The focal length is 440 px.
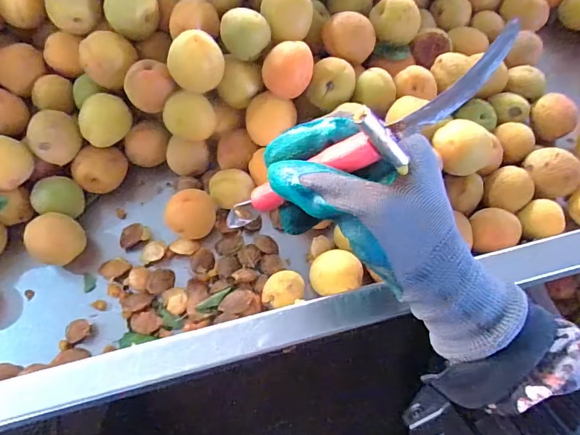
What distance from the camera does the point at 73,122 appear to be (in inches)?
14.29

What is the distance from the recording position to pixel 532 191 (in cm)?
36.2

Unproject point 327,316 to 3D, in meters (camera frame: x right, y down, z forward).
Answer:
(0.026, 0.068, 0.301)

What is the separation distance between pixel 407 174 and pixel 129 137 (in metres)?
0.262

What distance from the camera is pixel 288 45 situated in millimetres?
349

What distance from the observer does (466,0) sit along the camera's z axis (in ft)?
1.481

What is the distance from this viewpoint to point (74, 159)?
371 millimetres

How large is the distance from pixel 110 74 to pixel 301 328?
24.8 cm

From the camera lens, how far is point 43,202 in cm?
35.6

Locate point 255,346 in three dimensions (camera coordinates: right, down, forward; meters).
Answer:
(-0.023, 0.086, 0.293)

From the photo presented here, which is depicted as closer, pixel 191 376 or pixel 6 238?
pixel 191 376

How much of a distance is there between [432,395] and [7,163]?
36.2cm

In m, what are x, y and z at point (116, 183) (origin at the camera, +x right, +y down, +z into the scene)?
(-0.155, -0.030, 0.388)

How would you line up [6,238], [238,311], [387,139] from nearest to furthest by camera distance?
[387,139] < [238,311] < [6,238]

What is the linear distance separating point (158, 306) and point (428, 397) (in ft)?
0.688

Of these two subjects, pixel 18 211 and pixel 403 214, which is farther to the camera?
pixel 18 211

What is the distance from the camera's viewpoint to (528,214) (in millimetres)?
357

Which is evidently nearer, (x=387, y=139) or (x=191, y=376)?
(x=387, y=139)

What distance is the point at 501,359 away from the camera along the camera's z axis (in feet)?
0.774

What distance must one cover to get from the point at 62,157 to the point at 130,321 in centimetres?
14.7

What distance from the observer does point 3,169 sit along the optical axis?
35.2 cm

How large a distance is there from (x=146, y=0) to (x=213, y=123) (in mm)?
110

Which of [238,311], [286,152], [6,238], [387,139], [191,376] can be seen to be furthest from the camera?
[6,238]
